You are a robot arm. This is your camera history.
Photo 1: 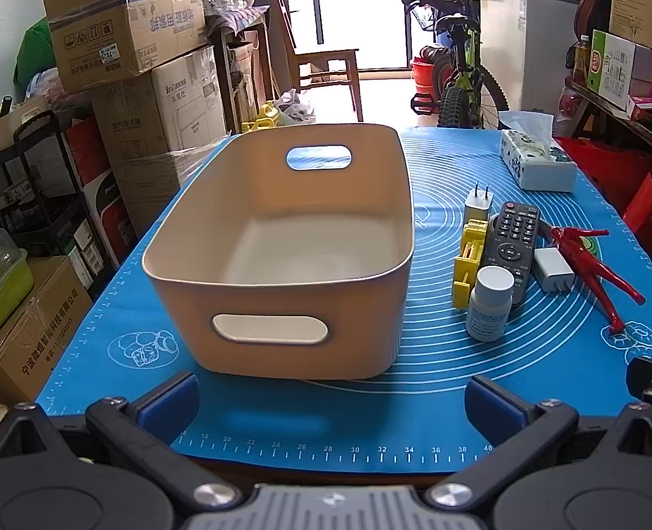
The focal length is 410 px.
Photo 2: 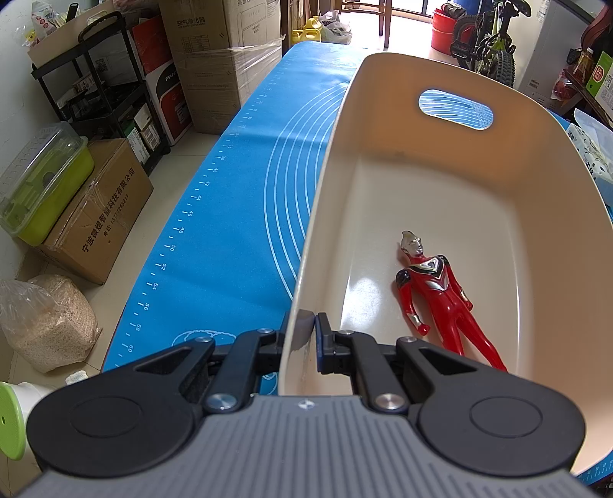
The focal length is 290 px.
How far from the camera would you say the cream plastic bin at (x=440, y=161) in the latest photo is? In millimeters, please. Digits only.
275
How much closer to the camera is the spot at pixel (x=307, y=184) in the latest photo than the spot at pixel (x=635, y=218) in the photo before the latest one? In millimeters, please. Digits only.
556
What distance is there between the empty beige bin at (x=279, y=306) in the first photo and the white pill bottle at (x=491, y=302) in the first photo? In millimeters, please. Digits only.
172
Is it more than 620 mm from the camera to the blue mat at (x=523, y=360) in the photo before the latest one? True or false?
False
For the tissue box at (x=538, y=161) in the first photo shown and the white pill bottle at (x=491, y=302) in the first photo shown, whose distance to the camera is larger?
tissue box
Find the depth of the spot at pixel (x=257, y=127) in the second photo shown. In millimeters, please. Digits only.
317
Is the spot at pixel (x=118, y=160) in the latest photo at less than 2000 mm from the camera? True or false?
True
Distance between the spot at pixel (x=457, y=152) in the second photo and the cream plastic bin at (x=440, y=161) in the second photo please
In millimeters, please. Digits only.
22
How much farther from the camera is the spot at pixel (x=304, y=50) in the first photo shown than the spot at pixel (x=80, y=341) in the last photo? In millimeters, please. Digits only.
1433
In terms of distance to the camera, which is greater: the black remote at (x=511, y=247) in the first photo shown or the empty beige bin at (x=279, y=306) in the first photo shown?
black remote
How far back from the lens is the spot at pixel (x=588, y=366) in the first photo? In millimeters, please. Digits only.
292
